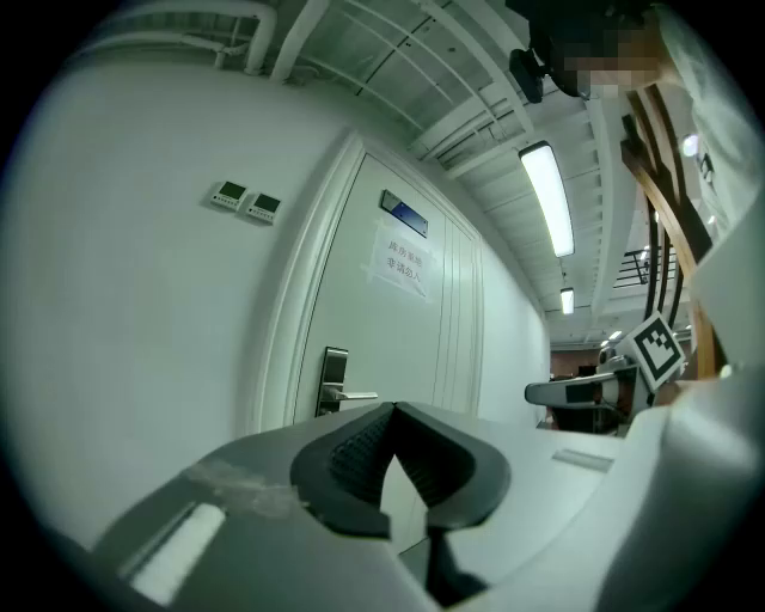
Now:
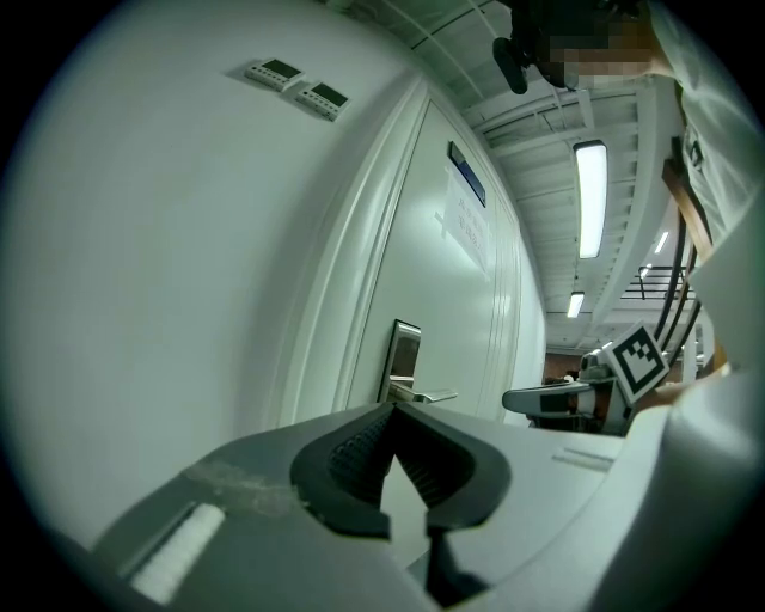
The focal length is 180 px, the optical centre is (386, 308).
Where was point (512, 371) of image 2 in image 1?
[479, 375]
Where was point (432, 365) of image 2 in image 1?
[365, 374]
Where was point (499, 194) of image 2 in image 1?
[451, 216]
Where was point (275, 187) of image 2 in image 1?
[245, 284]
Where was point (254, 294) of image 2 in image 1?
[242, 339]
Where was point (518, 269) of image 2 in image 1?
[480, 281]
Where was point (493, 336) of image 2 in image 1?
[444, 347]
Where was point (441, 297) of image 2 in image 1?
[370, 324]
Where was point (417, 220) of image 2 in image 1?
[343, 274]
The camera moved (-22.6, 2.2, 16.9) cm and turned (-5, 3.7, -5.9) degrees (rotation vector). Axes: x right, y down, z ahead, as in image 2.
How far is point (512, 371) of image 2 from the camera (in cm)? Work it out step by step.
In image 1: (479, 375)
Lens distortion: too large to triangulate
Estimated depth ~ 80.0 cm
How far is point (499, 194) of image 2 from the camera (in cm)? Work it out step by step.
In image 1: (451, 216)
Lens distortion: too large to triangulate
Estimated depth ~ 78.8 cm
